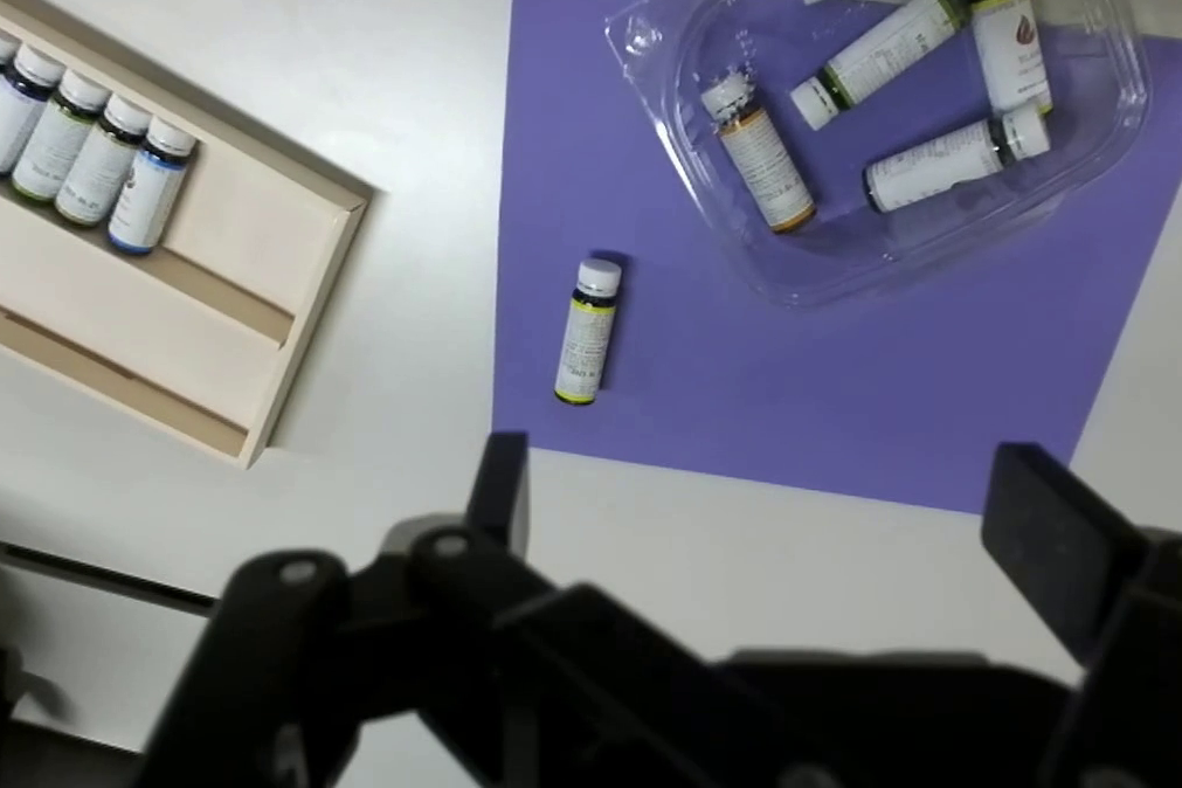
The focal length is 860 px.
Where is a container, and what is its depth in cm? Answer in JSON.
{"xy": [872, 251], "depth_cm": 44.0}
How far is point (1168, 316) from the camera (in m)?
0.442
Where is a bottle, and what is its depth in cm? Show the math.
Pixel: (586, 345)
Edge pixels: (575, 403), (602, 258)
Apparent size = sqrt((602 - 575)^2 + (403 - 258)^2) = 147 px
Actual size ≈ 8.1 cm
Distance from the camera = focal length * actual size / apparent size = 860 * 8.1 / 147 = 47.4 cm
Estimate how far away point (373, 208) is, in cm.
46.2
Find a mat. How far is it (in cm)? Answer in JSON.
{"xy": [785, 391], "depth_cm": 47.9}
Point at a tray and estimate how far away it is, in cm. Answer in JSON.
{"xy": [73, 280], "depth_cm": 49.6}
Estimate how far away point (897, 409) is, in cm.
47.8
